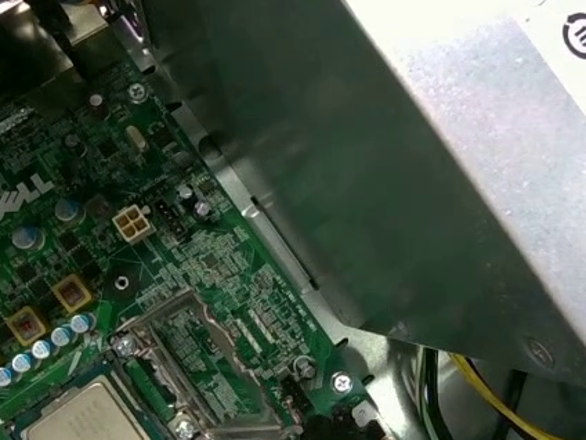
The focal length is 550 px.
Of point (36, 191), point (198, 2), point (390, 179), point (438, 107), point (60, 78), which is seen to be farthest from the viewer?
point (36, 191)

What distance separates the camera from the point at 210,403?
0.196 meters

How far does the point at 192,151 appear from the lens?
208mm

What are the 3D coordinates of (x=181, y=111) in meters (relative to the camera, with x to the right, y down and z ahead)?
(-0.044, -0.043, 0.216)

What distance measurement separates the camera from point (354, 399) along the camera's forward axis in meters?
0.203

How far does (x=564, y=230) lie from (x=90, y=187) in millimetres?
170

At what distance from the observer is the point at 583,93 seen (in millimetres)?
73

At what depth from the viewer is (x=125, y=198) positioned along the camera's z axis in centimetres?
20.1

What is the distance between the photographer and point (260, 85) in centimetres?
12.2

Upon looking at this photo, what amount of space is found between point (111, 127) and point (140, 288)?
6.1cm

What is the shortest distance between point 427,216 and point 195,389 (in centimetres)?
13.6

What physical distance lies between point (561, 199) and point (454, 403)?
6.67 inches

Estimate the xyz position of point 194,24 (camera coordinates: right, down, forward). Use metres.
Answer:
(-0.025, -0.049, 0.137)

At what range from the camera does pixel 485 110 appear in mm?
71

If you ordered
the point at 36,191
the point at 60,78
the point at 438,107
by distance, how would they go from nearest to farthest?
the point at 438,107, the point at 60,78, the point at 36,191

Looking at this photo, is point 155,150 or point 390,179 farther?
point 155,150

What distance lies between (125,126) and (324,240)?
9.4 centimetres

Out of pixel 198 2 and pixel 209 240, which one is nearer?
pixel 198 2

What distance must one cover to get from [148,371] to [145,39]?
0.403ft

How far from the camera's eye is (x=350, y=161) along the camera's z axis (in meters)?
0.102

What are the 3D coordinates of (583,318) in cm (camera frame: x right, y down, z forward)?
(3.7, 1.3, 6.9)

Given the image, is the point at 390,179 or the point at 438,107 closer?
the point at 438,107

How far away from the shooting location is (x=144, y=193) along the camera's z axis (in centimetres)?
20.2
